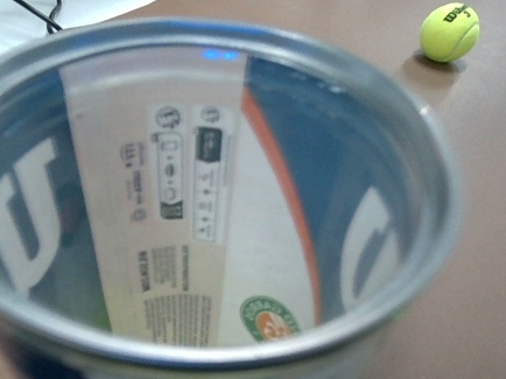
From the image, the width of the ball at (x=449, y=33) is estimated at 2.8 inches.
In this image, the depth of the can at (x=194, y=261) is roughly 6.1 inches.
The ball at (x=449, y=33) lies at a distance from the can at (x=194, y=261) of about 22.4 inches.
